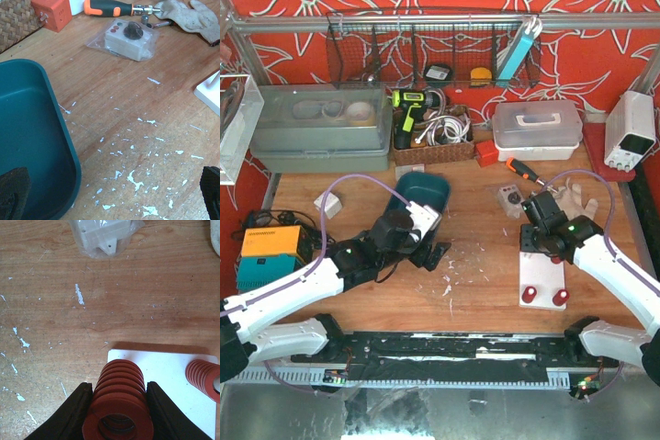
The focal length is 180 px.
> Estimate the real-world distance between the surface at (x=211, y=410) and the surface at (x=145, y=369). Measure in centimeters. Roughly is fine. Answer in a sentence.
Between the surface at (x=211, y=410) and the surface at (x=145, y=369), the distance is 8 centimeters.
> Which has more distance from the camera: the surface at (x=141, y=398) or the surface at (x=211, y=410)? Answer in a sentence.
From the camera's viewpoint, the farther of the surface at (x=211, y=410) and the surface at (x=141, y=398) is the surface at (x=211, y=410).
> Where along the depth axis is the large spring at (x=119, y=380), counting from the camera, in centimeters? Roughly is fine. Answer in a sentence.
The depth of the large spring at (x=119, y=380) is 9 centimeters.
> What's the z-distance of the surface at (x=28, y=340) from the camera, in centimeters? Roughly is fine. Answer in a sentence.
The surface at (x=28, y=340) lies at roughly 22 centimeters from the camera.
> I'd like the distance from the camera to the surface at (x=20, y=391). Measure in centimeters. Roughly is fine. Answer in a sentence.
The range from the camera to the surface at (x=20, y=391) is 22 centimeters.
